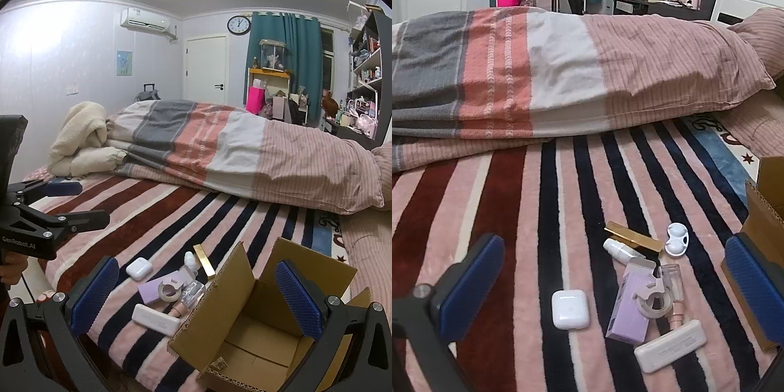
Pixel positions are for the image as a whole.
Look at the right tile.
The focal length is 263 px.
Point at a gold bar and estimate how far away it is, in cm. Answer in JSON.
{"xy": [634, 236], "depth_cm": 36.5}
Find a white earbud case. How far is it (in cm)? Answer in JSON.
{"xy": [570, 309], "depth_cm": 26.7}
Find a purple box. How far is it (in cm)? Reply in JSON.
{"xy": [630, 305], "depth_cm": 26.6}
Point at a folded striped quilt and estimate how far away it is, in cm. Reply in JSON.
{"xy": [548, 83], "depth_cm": 53.4}
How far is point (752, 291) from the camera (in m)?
0.081
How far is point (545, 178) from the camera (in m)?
0.476
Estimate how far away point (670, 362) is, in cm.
21.9
